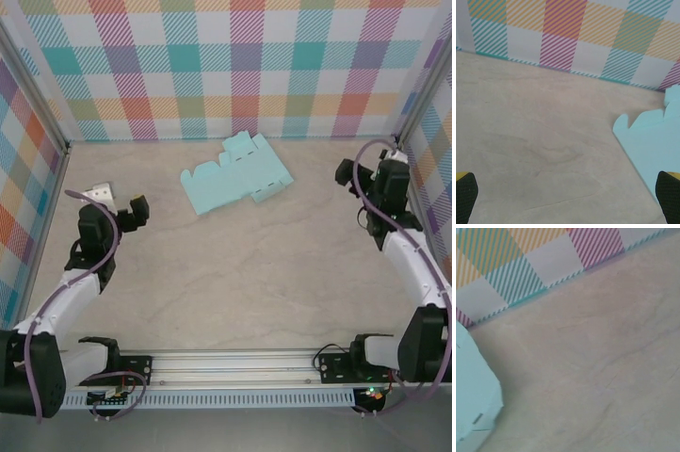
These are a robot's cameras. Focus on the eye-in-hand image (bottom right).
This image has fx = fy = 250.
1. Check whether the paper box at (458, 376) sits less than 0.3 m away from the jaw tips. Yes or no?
No.
